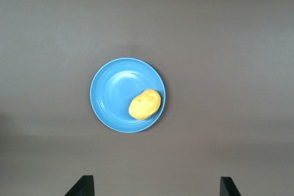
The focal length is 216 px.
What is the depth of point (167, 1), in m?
0.556
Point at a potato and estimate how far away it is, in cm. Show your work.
Position in the image: (145, 104)
Endpoints: (131, 115), (159, 94)
Size in pixels = √((159 - 131)² + (115 - 94)²) = 35 px
Actual size ≈ 8.9 cm
Depth = focal length · actual size / size in pixels = 216 · 8.9 / 35 = 54.9 cm
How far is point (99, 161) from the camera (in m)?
0.617
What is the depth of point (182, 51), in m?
0.572
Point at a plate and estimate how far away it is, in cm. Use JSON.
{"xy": [113, 88], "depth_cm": 58.3}
